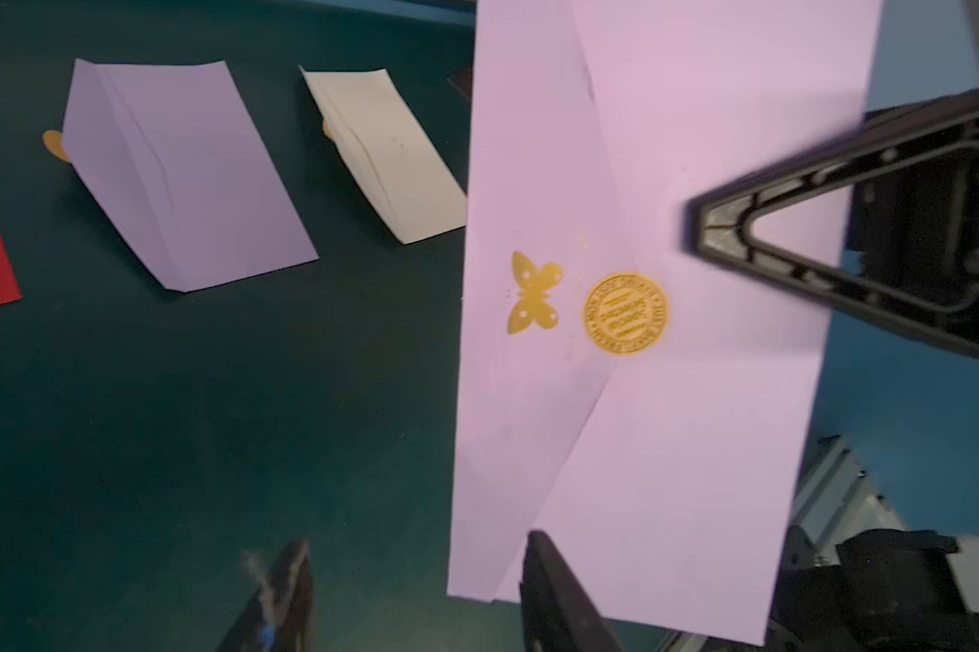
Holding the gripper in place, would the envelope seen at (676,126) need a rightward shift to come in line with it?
no

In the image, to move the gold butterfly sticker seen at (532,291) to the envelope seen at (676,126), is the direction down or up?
up

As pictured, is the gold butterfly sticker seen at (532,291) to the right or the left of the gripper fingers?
right

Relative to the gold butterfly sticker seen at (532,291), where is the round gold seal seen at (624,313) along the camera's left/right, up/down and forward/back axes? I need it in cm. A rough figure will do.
right by 3 centimeters / down by 1 centimeter / back by 0 centimeters

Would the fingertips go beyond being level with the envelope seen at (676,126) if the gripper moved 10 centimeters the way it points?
yes

